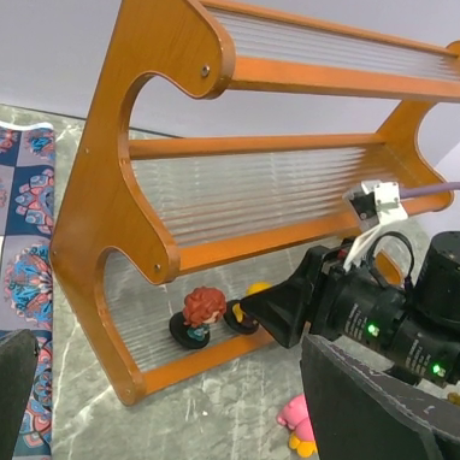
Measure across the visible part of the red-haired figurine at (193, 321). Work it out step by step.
Physical span: about 6.7 cm
Edge pixels: (182, 344), (212, 288)
Span in pixels = sqrt((212 - 182)^2 + (344 - 288)^2) = 64 px
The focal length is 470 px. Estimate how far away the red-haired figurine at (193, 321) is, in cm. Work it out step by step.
Distance from the camera = focal length * physical span / span in pixels = 470 * 6.7 / 64 = 49.2 cm
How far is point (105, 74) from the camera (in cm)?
35.1
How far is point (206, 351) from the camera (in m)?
0.491
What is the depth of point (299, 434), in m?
0.475
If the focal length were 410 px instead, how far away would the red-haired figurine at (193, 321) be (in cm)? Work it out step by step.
Distance from the camera = focal length * physical span / span in pixels = 410 * 6.7 / 64 = 42.9 cm
